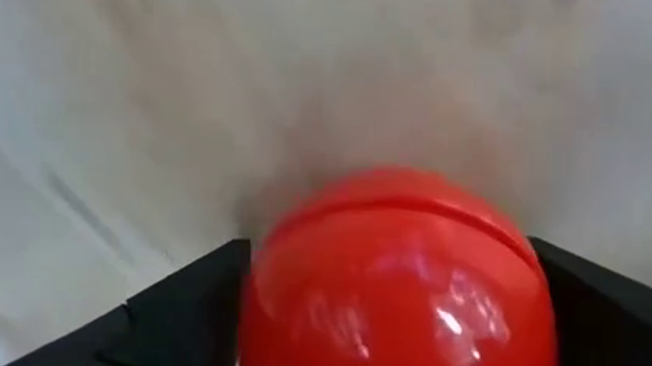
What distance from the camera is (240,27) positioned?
8.1 centimetres

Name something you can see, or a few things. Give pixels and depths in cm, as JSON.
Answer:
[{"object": "red ball", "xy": [394, 321], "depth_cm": 7.3}]

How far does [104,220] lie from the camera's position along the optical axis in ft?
0.339

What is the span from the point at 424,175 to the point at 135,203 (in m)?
0.056

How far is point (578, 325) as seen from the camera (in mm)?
81

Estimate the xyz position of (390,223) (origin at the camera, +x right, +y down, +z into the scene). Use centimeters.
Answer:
(1.0, 0.6, 7.7)

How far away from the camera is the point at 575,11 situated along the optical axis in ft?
0.252

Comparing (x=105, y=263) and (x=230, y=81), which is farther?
(x=105, y=263)

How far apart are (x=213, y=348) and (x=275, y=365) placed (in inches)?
0.48

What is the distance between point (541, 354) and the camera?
77mm

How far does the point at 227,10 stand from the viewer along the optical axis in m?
0.080

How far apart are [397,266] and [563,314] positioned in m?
0.034

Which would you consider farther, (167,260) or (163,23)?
(167,260)

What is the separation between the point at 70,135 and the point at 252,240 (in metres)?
0.040

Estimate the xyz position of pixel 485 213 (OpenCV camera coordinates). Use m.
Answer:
(0.027, 0.005, 0.082)

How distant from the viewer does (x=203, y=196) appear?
0.099 m

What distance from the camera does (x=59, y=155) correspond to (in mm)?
96
